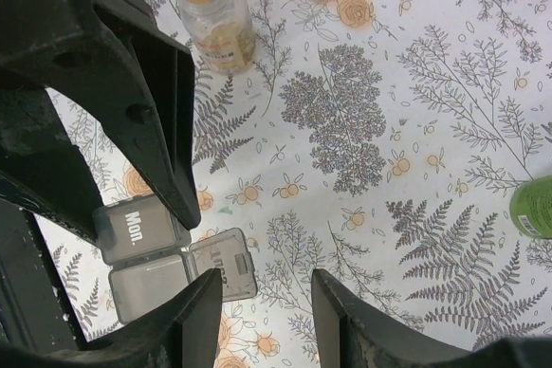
The approach depth from the fingertips to the bottle at pixel (540,203) is about 10.3 centimetres.
Taken left-right from the claw, the bottle at pixel (540,203) is located 19.7 centimetres right.
